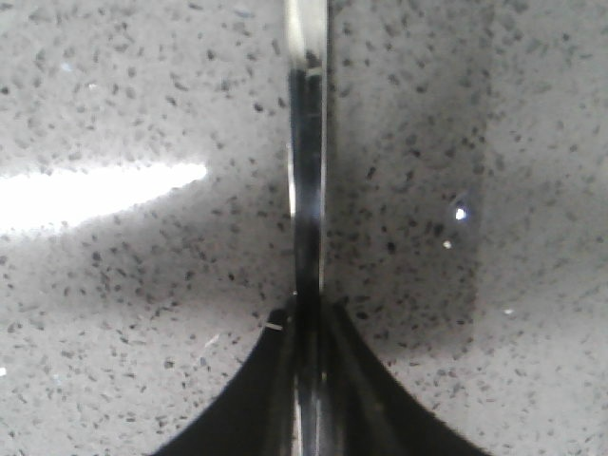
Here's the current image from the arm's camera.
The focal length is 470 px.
Input: distance from camera to the point @ (x=307, y=189)?
Output: Maybe 11 centimetres.
Input: How far away from the viewer does point (x=123, y=402) sit?
Output: It's about 13 centimetres away.
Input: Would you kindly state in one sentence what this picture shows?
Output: The picture shows a close view of a thin, glossy metallic object on a speckled grey surface.
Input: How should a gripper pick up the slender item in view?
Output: Close the jaws gently across its narrow width, keeping them just above the surface beneath it.
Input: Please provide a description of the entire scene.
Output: A slender, shiny metallic object lies across a pale grey surface covered in dark speckles, running from the top of the view to the bottom. A bright streak of reflected light appears on the left, and a smaller bright spot appears on the right. Blurred dark shapes, possibly the gripper or its shadow, are visible near the bottom.
